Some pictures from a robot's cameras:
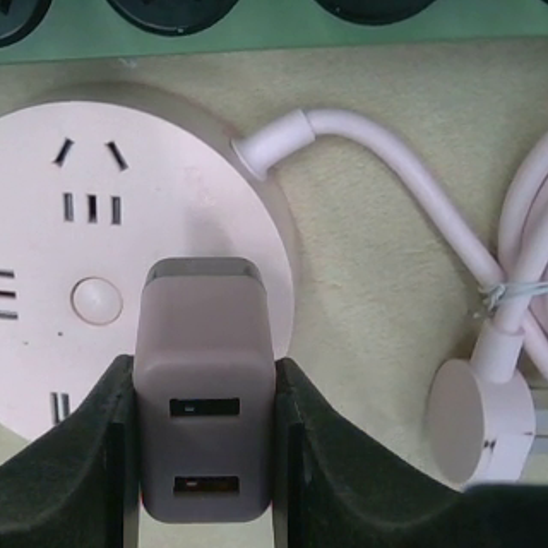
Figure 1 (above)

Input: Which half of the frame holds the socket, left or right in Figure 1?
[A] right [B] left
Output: B
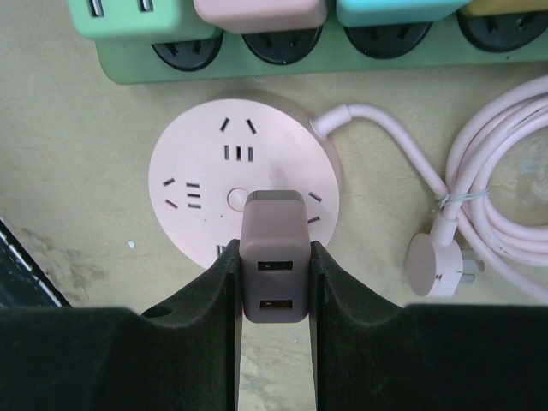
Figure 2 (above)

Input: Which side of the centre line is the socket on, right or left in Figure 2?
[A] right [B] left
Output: A
